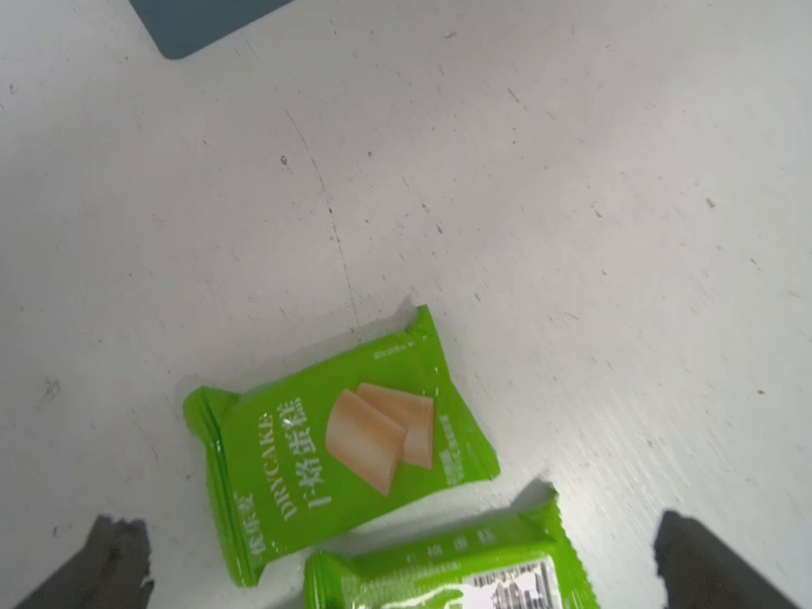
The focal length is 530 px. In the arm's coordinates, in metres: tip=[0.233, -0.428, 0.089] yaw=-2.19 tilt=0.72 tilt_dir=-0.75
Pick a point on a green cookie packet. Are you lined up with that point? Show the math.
Green cookie packet: at (326, 448)
Where the gripper would land, going straight down: (348, 467)
Error right in the image: about -0.007 m
Error up in the image: about 0.005 m
Image right, in the arm's axes = (cos(yaw), sin(yaw)) = (cos(-2.19), sin(-2.19)) = (-0.580, -0.814)
Image up, in the arm's axes = (-sin(yaw), cos(yaw)) = (0.814, -0.580)
Move = error right * image right + error up * image up = -0.007 * (-0.580, -0.814) + 0.005 * (0.814, -0.580) = (0.008, 0.003) m
Target = tip + move = (0.233, -0.428) + (0.008, 0.003) = (0.241, -0.425) m
Length of the move = sqrt(0.008^2 + 0.003^2) = 0.009 m
Lined up (within 0.02 m)? 0.009 < 0.02, so yes
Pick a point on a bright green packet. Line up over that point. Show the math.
Bright green packet: at (481, 598)
Where the gripper would land, going straight down: (348, 467)
Error right in the image: about 0.037 m
Error up in the image: about -0.033 m
Image right, in the arm's axes = (cos(yaw), sin(yaw)) = (cos(-2.19), sin(-2.19)) = (-0.580, -0.814)
Image up, in the arm's axes = (-sin(yaw), cos(yaw)) = (0.814, -0.580)
Move = error right * image right + error up * image up = 0.037 * (-0.580, -0.814) + (-0.033) * (0.814, -0.580) = (-0.048, -0.011) m
Target = tip + move = (0.233, -0.428) + (-0.048, -0.011) = (0.185, -0.439) m
Length of the move = sqrt((-0.048)^2 + (-0.011)^2) = 0.049 m
Lined up before moving (within 0.02 m)? 0.049 >= 0.02, so no
